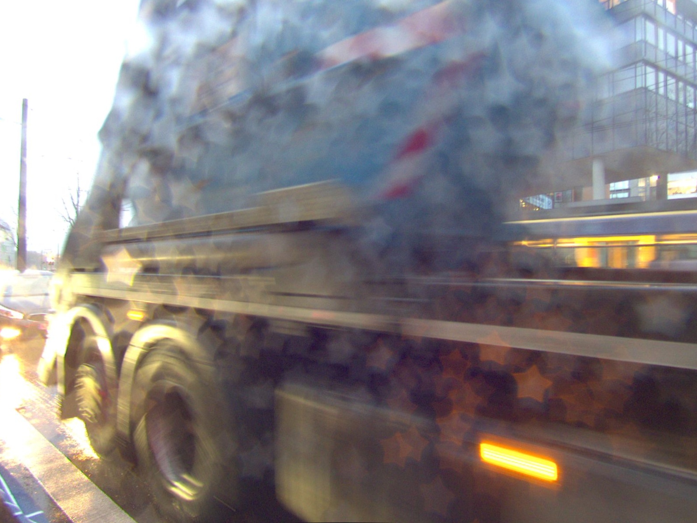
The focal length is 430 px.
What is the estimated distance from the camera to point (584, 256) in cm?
178

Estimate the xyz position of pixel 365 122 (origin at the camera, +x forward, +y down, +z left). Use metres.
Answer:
(2.07, -0.64, -0.08)

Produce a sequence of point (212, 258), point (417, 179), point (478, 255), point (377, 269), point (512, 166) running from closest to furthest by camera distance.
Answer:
point (212, 258) < point (417, 179) < point (377, 269) < point (512, 166) < point (478, 255)

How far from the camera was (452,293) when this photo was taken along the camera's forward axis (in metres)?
2.93

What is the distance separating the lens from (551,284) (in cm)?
157

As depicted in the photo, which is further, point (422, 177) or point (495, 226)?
point (495, 226)

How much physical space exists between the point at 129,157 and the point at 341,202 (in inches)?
89.7

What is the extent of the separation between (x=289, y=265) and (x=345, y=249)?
66 centimetres

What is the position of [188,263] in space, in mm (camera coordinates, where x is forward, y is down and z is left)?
(2392, 10, 882)

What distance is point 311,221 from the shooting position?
1.87 m

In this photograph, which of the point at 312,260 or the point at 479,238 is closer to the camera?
the point at 312,260

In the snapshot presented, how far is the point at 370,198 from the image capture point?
223 cm

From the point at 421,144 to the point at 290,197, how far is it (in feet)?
2.30

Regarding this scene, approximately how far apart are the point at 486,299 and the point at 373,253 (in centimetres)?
152

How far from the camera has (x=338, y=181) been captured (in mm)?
1980

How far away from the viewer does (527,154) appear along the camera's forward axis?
3.03 m

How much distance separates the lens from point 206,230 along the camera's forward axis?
7.25ft

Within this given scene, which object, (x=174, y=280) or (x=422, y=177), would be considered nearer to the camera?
(x=422, y=177)

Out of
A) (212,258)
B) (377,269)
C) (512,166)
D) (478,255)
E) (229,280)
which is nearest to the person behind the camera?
(212,258)

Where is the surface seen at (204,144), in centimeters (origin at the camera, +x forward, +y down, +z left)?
(279, -74, 93)

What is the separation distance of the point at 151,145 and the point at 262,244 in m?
1.92

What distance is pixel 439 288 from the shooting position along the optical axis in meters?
2.96

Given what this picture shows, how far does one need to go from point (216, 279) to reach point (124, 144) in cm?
142
